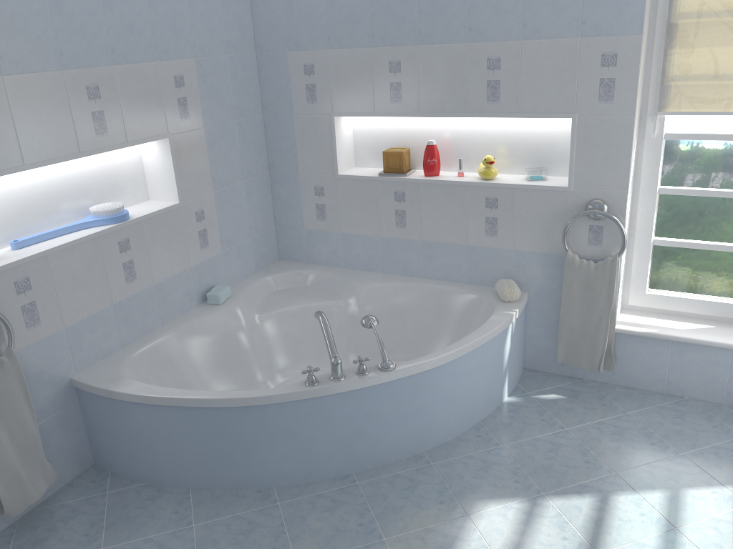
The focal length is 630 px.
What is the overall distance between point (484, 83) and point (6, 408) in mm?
2447

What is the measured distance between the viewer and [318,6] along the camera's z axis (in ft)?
10.7

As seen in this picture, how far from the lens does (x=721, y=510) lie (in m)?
2.37

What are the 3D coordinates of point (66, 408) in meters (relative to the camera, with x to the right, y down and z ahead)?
(-1.27, 0.57, 2.68)

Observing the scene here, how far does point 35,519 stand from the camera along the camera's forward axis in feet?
8.29

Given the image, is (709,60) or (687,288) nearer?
(709,60)

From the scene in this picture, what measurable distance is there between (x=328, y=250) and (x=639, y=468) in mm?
2003

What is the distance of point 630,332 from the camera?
10.0 ft

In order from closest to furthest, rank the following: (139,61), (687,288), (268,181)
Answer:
(139,61) < (687,288) < (268,181)

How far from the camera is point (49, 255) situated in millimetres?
2522

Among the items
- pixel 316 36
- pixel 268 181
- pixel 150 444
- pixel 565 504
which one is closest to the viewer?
pixel 565 504

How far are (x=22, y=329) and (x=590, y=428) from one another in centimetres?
244

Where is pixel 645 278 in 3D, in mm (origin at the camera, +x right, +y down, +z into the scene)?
(1385, 20, 3154)

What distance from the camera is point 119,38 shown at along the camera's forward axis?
269 centimetres

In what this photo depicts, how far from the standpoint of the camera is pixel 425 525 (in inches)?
93.7

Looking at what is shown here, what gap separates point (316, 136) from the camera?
352 cm

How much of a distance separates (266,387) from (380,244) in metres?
1.00

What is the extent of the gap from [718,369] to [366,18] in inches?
93.7

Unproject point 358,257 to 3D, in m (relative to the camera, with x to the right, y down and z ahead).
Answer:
(-0.04, -0.10, 3.67)

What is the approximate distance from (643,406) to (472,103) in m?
1.66

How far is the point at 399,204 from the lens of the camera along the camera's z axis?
135 inches

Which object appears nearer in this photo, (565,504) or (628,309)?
(565,504)

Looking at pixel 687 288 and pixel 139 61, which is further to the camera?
pixel 687 288
